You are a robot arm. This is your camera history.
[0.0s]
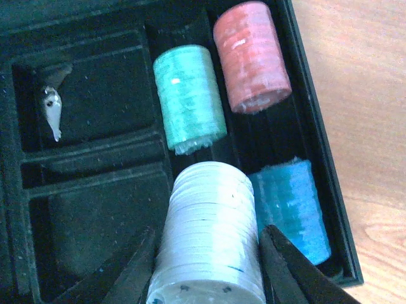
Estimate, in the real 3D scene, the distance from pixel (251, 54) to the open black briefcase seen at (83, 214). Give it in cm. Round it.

16 cm.

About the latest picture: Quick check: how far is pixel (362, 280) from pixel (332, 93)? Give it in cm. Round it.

12 cm.

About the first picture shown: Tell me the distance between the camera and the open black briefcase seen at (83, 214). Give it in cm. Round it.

18 cm.

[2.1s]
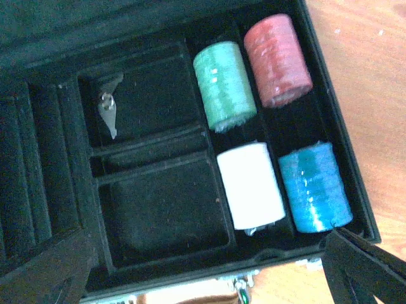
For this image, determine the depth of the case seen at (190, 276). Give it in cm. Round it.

17 cm.

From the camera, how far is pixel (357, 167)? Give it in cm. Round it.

17 cm.

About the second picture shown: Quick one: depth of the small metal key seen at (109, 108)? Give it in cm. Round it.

22 cm.

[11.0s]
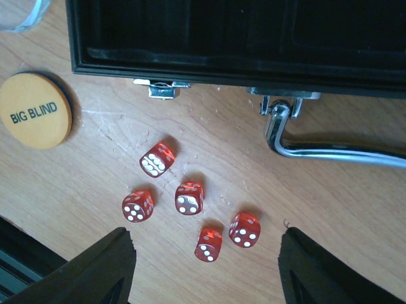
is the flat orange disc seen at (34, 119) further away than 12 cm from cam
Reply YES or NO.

YES.

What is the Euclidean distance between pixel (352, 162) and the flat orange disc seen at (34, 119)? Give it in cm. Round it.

19 cm.

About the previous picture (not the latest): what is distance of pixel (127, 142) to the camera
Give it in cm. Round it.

21 cm.

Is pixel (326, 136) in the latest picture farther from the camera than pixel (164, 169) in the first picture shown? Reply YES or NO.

NO.

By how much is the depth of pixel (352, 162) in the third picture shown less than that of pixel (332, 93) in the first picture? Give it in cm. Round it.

4 cm.

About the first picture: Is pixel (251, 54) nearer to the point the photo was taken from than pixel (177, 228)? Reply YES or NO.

NO.

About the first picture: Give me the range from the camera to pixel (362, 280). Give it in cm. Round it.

14 cm.

